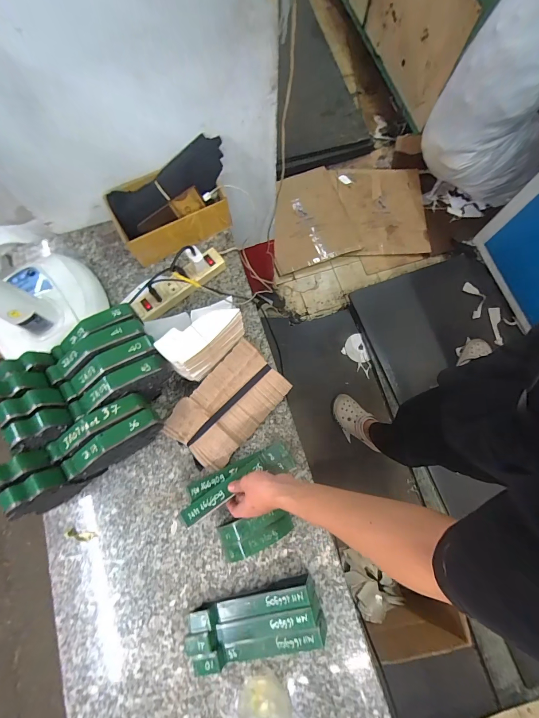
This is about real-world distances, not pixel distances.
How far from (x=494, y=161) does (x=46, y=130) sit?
172.3 cm

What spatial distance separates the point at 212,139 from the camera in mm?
713

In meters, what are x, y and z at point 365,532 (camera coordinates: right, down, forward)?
(0.116, 0.211, 0.376)

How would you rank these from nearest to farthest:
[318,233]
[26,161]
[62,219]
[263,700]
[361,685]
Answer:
[263,700] < [361,685] < [26,161] < [62,219] < [318,233]

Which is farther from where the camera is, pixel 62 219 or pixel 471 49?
pixel 471 49

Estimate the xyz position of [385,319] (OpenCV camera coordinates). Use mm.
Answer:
(557, -188, 1487)

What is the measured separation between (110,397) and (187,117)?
1.990ft

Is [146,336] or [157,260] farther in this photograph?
[157,260]

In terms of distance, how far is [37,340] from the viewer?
0.670 metres

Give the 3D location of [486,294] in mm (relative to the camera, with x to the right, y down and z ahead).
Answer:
(1021, -305, 1458)

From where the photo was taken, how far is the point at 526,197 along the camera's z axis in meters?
1.210

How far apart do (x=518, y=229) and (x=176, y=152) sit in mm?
1443

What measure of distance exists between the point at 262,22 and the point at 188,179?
29.5 centimetres

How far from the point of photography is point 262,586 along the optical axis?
0.598m

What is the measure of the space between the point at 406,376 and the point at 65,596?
1.340 metres

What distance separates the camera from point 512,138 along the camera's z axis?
4.342 ft

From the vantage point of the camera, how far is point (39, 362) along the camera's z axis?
571 mm

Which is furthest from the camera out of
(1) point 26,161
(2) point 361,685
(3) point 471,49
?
(3) point 471,49

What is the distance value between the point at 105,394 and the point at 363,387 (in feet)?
3.661

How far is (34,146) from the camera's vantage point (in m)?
0.621

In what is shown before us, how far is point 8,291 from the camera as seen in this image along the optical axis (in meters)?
0.569

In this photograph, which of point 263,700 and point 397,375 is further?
point 397,375

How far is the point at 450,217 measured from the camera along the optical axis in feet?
5.470
